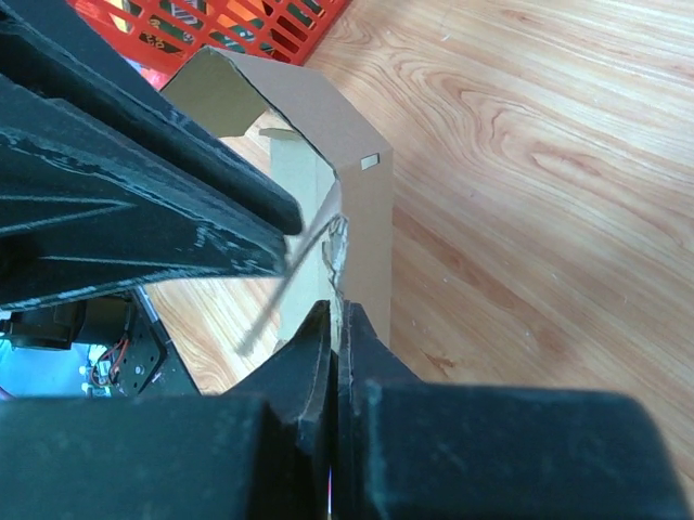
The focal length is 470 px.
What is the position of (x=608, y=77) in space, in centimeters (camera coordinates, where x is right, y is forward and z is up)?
(17.1, 30.5, 12.0)

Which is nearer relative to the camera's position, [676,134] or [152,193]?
[152,193]

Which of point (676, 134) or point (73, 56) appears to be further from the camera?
point (676, 134)

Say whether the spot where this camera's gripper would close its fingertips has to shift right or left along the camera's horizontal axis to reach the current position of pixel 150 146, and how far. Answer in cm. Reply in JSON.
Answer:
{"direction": "left", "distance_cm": 3.5}

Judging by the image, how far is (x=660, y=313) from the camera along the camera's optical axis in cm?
26.2

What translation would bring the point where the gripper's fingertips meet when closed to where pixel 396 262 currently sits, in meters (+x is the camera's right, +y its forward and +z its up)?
(0.048, 0.221, 0.015)

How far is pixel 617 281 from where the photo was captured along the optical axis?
0.911 ft

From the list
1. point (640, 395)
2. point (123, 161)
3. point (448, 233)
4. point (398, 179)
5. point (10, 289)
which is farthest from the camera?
point (398, 179)

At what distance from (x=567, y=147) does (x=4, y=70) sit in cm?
31.0

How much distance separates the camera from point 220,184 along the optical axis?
0.109 m

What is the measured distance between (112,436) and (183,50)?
43.9cm

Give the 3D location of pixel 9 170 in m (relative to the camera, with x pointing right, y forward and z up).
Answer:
(-0.071, 0.096, 0.019)

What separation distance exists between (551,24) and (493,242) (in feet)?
0.539

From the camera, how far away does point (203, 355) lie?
19.09 inches

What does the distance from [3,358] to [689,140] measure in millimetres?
982

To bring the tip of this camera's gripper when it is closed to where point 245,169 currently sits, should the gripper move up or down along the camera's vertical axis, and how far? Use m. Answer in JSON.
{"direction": "up", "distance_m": 0.039}

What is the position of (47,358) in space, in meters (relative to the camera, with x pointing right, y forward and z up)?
(-0.455, 0.690, -0.149)

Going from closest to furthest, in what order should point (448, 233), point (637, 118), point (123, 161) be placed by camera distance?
1. point (123, 161)
2. point (637, 118)
3. point (448, 233)

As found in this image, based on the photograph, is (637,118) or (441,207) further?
(441,207)

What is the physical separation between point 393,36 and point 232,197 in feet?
1.221

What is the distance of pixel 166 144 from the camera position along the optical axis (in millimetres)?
103

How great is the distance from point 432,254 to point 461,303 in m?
0.045

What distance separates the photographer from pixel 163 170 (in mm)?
95

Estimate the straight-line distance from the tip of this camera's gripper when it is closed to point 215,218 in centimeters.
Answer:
6.0

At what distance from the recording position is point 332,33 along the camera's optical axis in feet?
1.558

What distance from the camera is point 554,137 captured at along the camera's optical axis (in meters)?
0.318

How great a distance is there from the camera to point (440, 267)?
1.140ft
